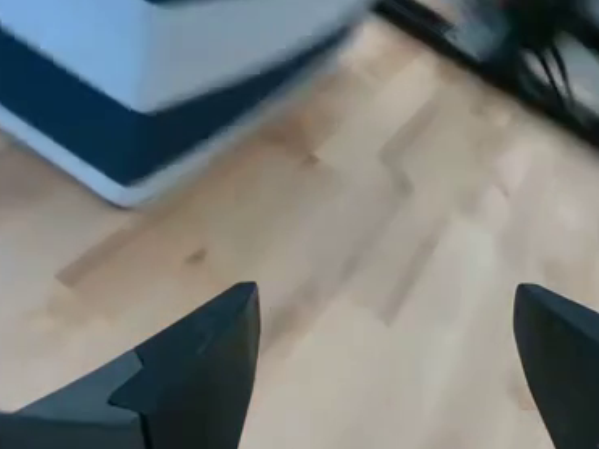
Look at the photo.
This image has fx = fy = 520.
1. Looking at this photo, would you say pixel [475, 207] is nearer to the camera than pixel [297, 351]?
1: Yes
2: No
2
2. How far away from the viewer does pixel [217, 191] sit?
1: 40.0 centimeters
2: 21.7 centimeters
1
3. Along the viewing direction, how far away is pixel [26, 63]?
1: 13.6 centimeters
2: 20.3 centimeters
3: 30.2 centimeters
3
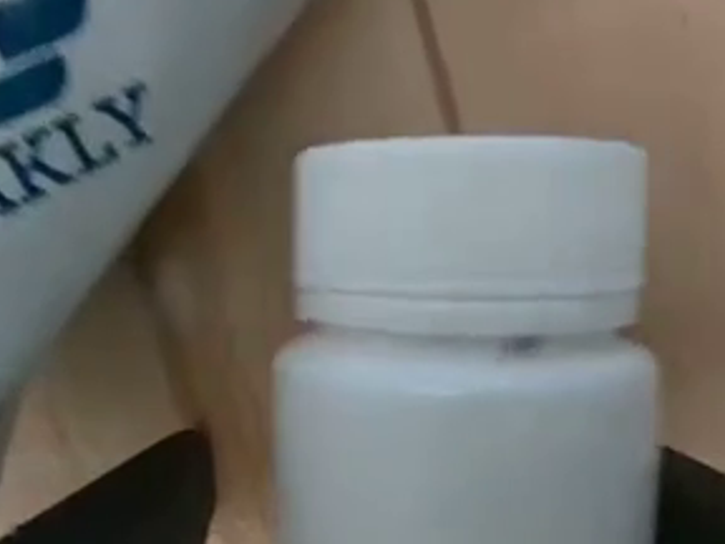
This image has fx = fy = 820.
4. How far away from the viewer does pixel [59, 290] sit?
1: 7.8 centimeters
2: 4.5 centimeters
1
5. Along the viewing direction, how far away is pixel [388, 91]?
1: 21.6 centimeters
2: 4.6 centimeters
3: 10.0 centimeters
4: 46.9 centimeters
3
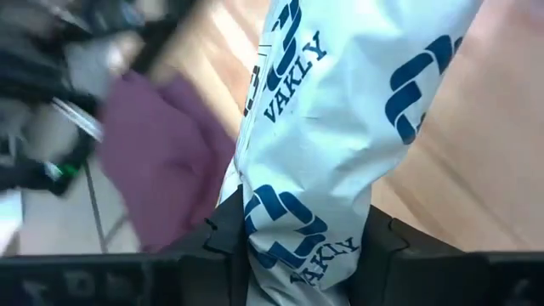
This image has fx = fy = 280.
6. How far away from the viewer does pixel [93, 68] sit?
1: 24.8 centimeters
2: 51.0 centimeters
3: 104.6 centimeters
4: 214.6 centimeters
2
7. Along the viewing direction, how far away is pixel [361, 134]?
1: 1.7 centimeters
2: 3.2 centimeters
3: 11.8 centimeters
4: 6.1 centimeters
4
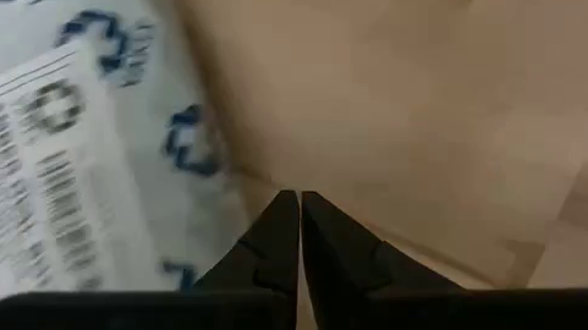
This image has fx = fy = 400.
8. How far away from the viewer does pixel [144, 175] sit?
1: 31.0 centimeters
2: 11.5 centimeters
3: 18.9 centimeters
2
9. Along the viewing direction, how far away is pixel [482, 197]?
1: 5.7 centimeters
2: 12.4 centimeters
2
